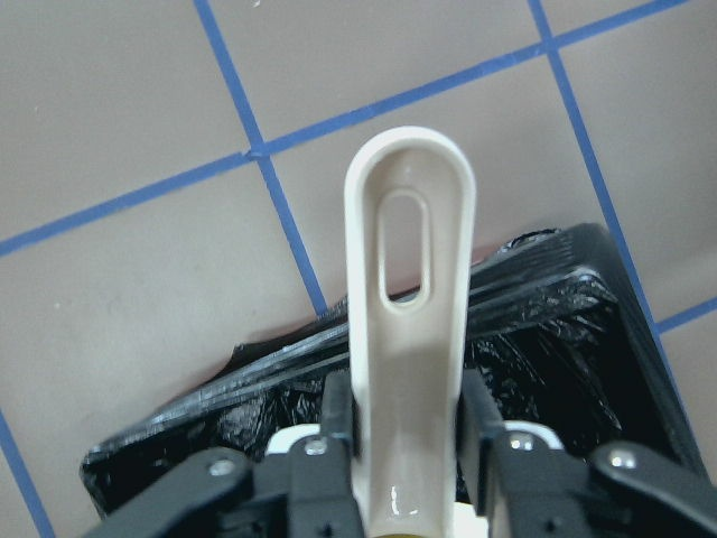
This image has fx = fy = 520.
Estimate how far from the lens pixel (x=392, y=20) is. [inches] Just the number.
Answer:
15.4
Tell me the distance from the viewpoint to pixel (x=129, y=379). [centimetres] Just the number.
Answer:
37.5
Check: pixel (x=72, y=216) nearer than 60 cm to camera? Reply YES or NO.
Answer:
YES
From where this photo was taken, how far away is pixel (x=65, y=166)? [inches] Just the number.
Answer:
14.4
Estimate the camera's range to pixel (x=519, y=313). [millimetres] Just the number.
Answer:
301
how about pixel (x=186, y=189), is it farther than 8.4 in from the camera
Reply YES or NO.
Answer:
YES
